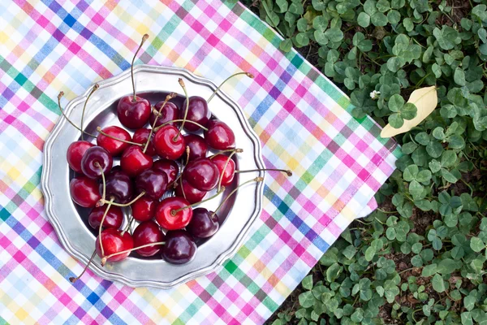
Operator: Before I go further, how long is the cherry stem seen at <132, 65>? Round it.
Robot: 5 cm
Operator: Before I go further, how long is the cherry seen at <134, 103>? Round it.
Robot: 7 cm
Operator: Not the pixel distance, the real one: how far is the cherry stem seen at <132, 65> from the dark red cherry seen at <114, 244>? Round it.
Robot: 13 cm
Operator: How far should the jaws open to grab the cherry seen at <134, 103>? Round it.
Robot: 2 cm
